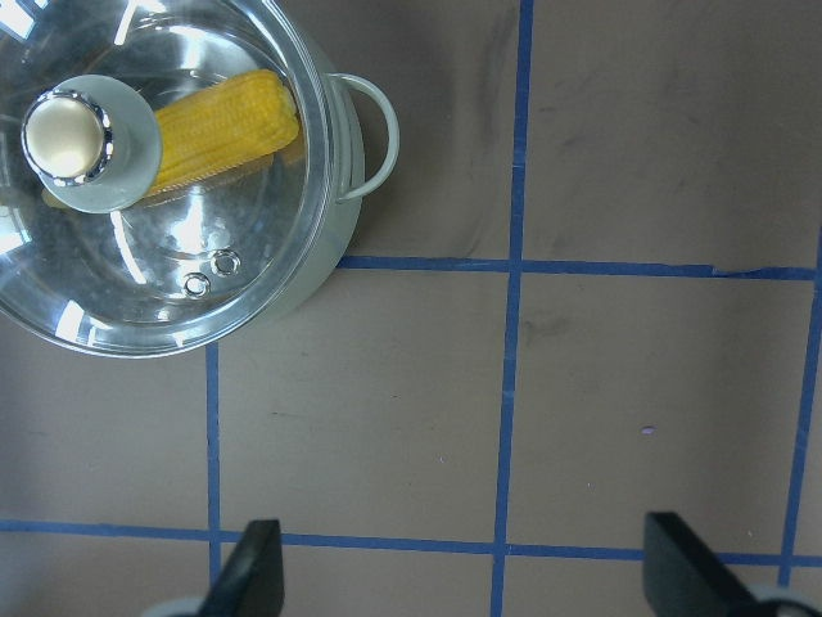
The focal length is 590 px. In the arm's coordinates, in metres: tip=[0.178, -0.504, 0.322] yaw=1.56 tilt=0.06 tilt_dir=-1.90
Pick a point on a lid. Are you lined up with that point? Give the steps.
Lid: at (194, 243)
Spot straight below the gripper: (451, 350)
Error right in the picture ≈ -0.183 m
Error up in the picture ≈ 0.087 m
Picture right, in the arm's axes = (cos(yaw), sin(yaw)) = (cos(1.56), sin(1.56)) = (0.011, 1.000)
Picture up, in the arm's axes = (-sin(yaw), cos(yaw)) = (-1.000, 0.011)
Move = error right × picture right + error up × picture up = -0.183 × (0.011, 1.000) + 0.087 × (-1.000, 0.011) = (-0.089, -0.182) m
Target = tip + move = (0.178, -0.504) + (-0.089, -0.182) = (0.089, -0.686) m
Length of the move = √((-0.089)² + (-0.182)²) = 0.203 m
Lined up (within 0.02 m)? 0.203 ≥ 0.02, so no
